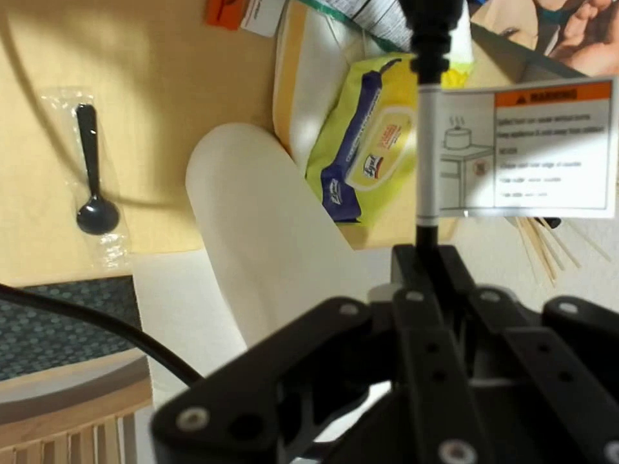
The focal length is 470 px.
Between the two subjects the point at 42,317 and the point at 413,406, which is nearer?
the point at 413,406

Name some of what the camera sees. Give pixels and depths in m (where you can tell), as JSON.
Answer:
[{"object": "cable", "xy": [427, 235]}, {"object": "wrapped black spoon", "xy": [93, 170], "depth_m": 0.450}, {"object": "white warning tag", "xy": [533, 168]}]

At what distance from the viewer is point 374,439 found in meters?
0.082

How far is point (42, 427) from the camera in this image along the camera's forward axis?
988mm

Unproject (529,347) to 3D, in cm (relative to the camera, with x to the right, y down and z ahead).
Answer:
(4.6, 2.4, 9.6)

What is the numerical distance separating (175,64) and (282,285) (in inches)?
9.20

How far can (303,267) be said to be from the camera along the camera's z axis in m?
0.311

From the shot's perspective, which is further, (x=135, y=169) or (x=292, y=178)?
(x=135, y=169)

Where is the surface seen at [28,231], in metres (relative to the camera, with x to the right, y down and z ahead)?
(-0.264, -0.001, 0.466)

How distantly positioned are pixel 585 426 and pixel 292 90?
414 millimetres

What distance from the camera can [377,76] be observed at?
0.438m

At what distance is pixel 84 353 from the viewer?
995mm

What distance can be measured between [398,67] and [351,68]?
44mm

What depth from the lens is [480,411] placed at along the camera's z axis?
8.5 centimetres

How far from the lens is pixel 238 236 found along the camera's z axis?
36.5 centimetres

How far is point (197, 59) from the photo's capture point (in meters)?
0.423

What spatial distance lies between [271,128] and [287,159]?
0.186 ft

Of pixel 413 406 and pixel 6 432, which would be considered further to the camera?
pixel 6 432
